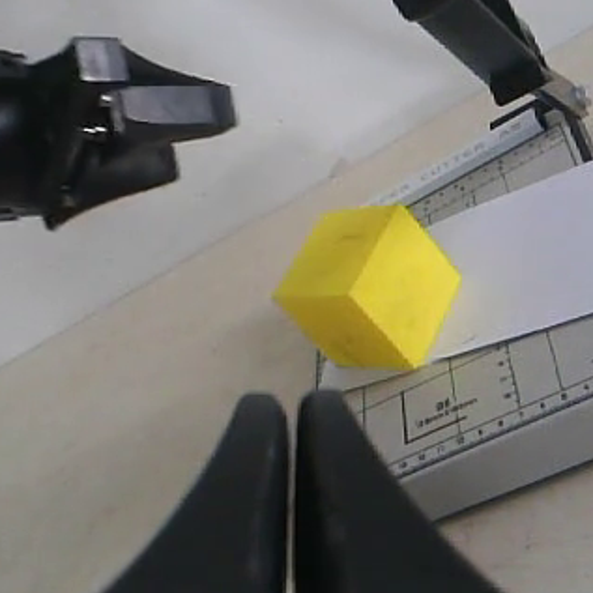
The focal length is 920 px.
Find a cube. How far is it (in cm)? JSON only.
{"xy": [369, 287], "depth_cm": 44.1}
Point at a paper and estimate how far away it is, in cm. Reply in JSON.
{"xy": [565, 249], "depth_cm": 45.4}
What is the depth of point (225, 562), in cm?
7.8
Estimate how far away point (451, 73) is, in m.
0.694
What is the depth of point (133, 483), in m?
0.622
